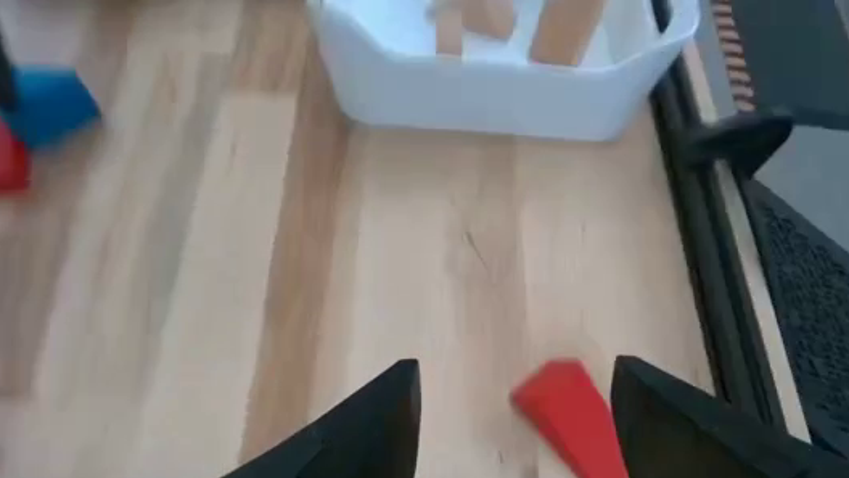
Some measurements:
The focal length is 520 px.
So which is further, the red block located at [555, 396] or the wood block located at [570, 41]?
The wood block is further away.

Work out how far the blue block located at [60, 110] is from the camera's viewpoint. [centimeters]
It's about 26.4cm away.

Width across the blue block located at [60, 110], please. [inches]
The blue block located at [60, 110]: about 1.5in.

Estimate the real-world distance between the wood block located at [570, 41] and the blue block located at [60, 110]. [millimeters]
It comes to 278mm.

